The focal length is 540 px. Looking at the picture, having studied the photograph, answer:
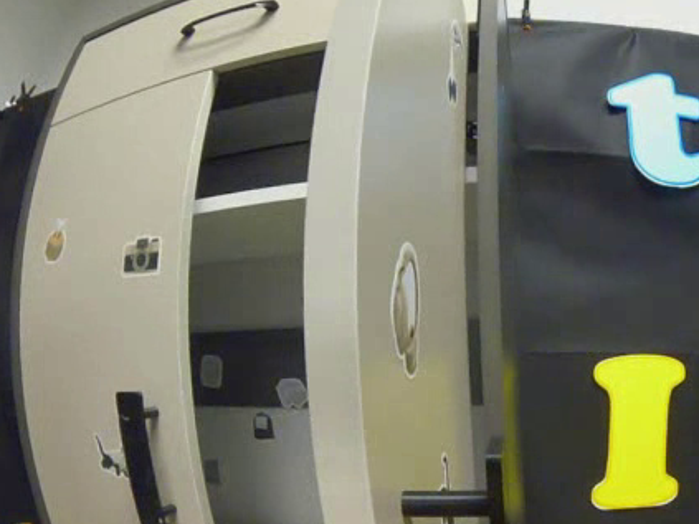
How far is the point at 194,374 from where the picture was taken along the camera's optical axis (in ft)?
2.472

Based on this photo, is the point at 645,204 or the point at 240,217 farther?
the point at 645,204

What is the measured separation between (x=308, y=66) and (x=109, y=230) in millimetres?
244

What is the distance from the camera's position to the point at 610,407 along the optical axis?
0.769m

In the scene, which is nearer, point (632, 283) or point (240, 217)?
point (240, 217)

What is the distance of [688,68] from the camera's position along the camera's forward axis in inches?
34.19

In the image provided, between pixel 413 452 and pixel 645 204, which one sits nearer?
pixel 413 452

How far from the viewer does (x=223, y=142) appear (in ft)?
2.298

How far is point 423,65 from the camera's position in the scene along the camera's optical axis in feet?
0.735

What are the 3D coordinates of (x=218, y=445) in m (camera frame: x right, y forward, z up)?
(-0.208, 0.725, -0.284)

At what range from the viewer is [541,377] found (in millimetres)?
803

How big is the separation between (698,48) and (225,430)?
120.0 cm

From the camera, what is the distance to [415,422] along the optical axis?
18.4 cm

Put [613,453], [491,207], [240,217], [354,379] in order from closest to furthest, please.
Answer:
[354,379]
[491,207]
[240,217]
[613,453]

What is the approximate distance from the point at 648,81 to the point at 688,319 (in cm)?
53.9

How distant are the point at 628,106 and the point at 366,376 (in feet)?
3.139

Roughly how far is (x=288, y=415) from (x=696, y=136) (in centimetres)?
90.4

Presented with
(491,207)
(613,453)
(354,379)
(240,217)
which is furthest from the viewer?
(613,453)

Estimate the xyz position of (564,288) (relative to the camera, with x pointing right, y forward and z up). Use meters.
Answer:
(0.353, 0.823, -0.046)

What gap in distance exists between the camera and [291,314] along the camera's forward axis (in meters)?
0.726

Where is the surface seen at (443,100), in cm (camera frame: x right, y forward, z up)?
(4.6, 28.6, 10.4)

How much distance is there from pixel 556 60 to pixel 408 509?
100.6 centimetres

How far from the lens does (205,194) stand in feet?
2.542
